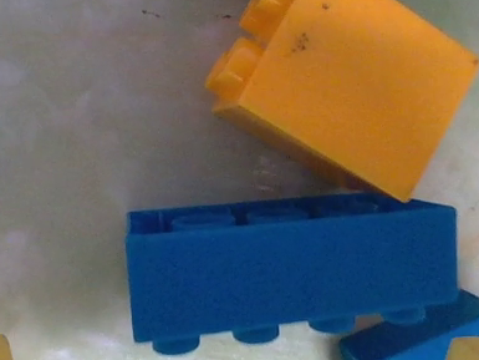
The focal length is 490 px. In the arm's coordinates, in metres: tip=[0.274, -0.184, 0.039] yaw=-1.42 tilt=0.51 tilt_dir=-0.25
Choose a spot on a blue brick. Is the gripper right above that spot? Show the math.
Blue brick: pixel (239, 268)
Spot straight below the gripper: (227, 330)
Error right in the image: about 0.001 m
Error up in the image: about 0.013 m
Image right, in the arm's axes = (cos(yaw), sin(yaw)) = (cos(-1.42), sin(-1.42)) = (0.150, -0.989)
Image up, in the arm's axes = (-sin(yaw), cos(yaw)) = (0.989, 0.150)
Move = error right * image right + error up * image up = 0.001 * (0.150, -0.989) + 0.013 * (0.989, 0.150) = (0.013, 0.001) m
Goal = tip + move = (0.274, -0.184) + (0.013, 0.001) = (0.287, -0.183) m
Length of the move = sqrt(0.013^2 + 0.001^2) = 0.013 m
Lined up (within 0.02 m)? 0.013 < 0.02, so yes
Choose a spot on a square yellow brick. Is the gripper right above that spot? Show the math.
Square yellow brick: pixel (344, 79)
Spot straight below the gripper: (227, 330)
Error right in the image: about 0.019 m
Error up in the image: about 0.048 m
Image right, in the arm's axes = (cos(yaw), sin(yaw)) = (cos(-1.42), sin(-1.42)) = (0.150, -0.989)
Image up, in the arm's axes = (-sin(yaw), cos(yaw)) = (0.989, 0.150)
Move = error right * image right + error up * image up = 0.019 * (0.150, -0.989) + 0.048 * (0.989, 0.150) = (0.050, -0.012) m
Goal = tip + move = (0.274, -0.184) + (0.050, -0.012) = (0.324, -0.196) m
Length of the move = sqrt(0.050^2 + (-0.012)^2) = 0.051 m
Lined up (within 0.02 m)? 0.051 >= 0.02, so no
